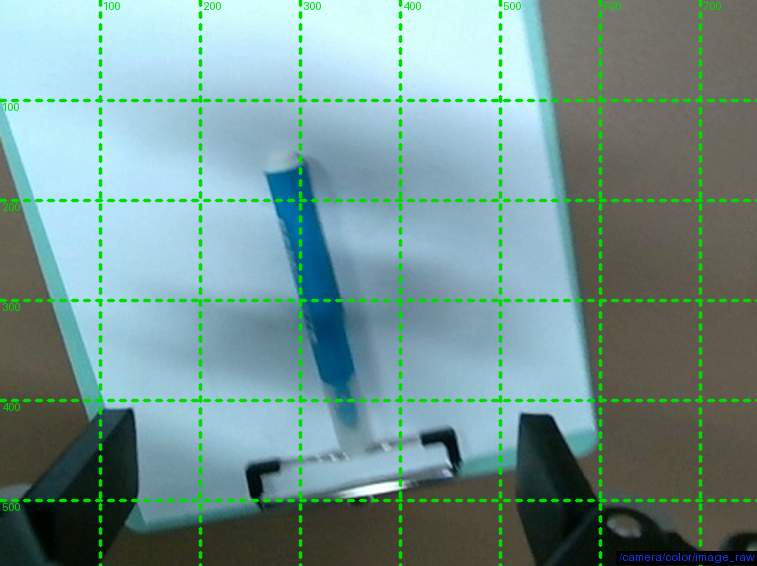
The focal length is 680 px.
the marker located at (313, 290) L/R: left
